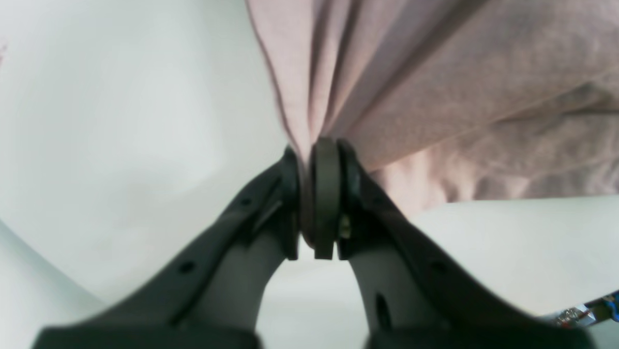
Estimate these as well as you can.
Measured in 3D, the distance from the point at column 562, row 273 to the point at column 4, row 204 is 46 cm.
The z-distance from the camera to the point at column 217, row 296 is 6 cm.
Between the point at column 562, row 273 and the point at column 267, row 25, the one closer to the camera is the point at column 267, row 25.
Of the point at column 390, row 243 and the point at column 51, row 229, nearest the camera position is the point at column 390, row 243.
